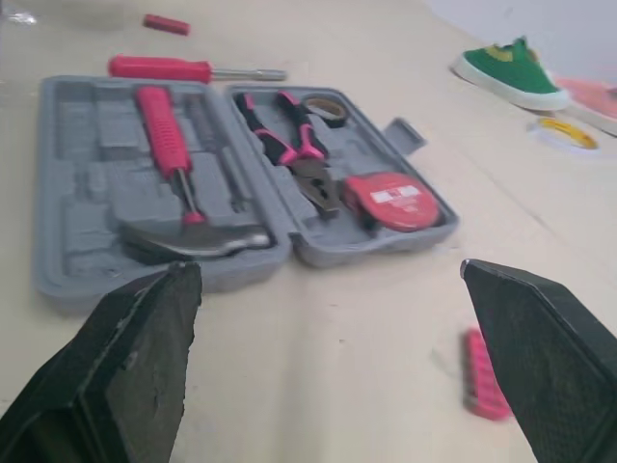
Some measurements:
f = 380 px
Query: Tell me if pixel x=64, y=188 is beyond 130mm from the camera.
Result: Yes
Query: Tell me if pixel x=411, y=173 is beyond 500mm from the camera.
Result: No
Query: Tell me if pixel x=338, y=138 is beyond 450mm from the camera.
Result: No
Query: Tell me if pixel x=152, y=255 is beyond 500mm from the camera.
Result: No
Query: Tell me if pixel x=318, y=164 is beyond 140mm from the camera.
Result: Yes
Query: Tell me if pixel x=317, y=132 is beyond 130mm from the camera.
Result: Yes
